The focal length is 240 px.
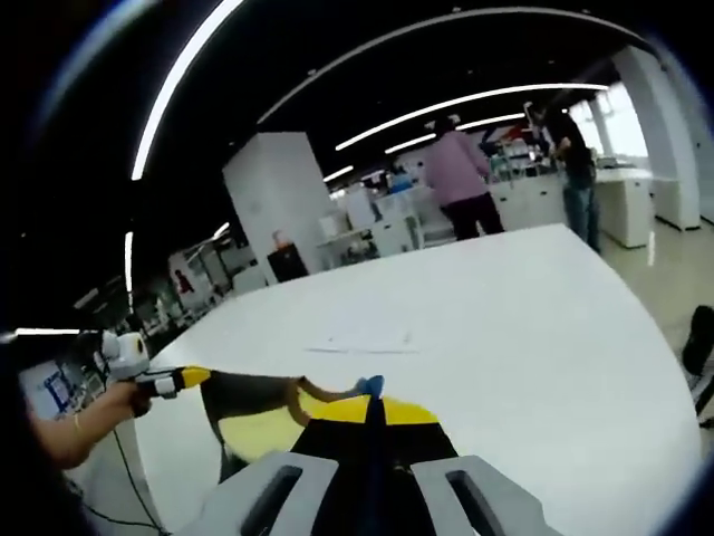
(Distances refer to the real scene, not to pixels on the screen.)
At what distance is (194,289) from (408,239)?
16.372 feet

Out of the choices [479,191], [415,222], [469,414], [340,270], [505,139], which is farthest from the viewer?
[505,139]

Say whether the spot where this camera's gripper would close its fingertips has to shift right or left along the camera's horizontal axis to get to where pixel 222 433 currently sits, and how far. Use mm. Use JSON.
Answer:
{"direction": "left", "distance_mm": 231}

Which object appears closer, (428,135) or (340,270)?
(340,270)

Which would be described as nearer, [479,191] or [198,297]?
[479,191]

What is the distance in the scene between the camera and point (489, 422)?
0.749ft

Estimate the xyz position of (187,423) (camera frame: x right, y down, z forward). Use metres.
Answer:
(-0.468, 0.349, 0.395)

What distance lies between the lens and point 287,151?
2.82 meters

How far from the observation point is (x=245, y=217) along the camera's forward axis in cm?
300.4

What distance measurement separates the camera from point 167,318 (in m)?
3.63

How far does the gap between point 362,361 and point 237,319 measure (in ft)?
3.03

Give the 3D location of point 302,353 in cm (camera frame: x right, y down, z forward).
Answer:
(-16.7, 16.2, 55.3)

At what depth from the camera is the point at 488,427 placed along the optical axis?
22.3 cm

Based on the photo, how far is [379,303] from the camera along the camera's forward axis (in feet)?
2.16

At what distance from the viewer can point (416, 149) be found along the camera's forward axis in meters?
5.45

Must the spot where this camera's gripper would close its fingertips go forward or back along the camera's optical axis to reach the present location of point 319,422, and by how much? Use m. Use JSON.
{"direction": "back", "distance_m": 0.050}

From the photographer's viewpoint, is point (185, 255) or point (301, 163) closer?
point (301, 163)

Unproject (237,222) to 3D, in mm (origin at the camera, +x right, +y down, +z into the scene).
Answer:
(-2122, -1033, 3240)

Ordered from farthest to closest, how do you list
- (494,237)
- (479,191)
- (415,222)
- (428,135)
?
(428,135)
(415,222)
(479,191)
(494,237)

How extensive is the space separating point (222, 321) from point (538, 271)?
58.69 inches

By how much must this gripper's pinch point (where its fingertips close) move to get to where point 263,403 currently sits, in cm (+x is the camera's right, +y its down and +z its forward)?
(-15.9, 10.5, 14.8)

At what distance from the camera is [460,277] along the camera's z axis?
612mm

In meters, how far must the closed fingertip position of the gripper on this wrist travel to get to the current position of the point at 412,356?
0.29

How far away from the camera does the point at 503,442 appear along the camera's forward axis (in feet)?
0.64

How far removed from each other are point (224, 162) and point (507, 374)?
4.04 meters

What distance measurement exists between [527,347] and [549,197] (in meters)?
2.09

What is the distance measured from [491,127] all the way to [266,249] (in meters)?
5.77
